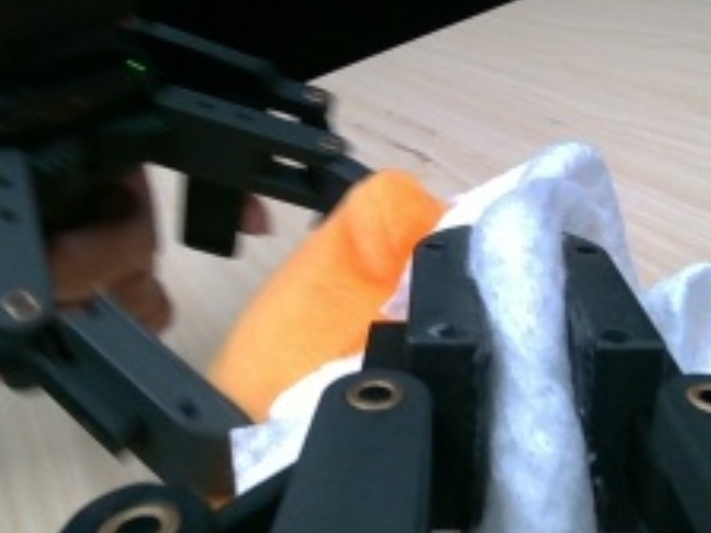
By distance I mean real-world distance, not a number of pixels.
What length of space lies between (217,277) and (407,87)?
23.4cm

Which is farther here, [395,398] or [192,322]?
[192,322]

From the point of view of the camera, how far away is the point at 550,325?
8.4cm

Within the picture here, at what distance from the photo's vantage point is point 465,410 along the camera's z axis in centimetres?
7.7

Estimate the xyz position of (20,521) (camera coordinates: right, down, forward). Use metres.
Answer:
(-0.116, 0.089, 0.259)

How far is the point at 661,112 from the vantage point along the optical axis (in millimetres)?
395

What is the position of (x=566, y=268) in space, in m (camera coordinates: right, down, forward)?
(0.029, 0.000, 0.092)

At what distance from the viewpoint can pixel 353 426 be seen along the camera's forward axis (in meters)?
0.07

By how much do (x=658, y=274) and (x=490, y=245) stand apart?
218mm

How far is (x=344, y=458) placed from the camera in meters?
0.06

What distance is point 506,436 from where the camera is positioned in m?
0.08

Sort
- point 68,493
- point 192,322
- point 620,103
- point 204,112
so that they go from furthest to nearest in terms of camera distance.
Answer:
point 620,103, point 192,322, point 68,493, point 204,112

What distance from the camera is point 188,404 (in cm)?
12.3

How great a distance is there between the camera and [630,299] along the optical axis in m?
0.08

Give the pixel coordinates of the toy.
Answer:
[328, 283]

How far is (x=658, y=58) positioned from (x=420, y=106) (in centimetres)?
17.1

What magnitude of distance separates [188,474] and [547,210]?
78 millimetres

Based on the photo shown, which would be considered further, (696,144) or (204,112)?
(696,144)

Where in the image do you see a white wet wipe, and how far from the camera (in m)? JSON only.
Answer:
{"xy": [528, 379], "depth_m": 0.081}
